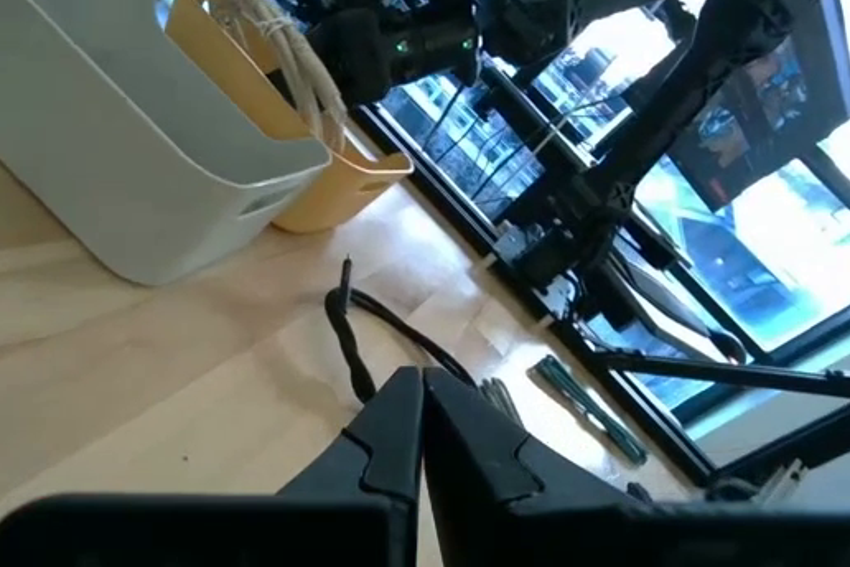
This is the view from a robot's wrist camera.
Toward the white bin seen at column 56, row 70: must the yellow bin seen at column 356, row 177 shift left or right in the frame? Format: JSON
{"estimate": "left"}
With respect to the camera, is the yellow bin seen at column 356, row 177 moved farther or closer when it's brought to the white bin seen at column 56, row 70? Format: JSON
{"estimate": "closer"}
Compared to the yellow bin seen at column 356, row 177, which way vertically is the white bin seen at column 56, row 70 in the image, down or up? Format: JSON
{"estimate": "up"}
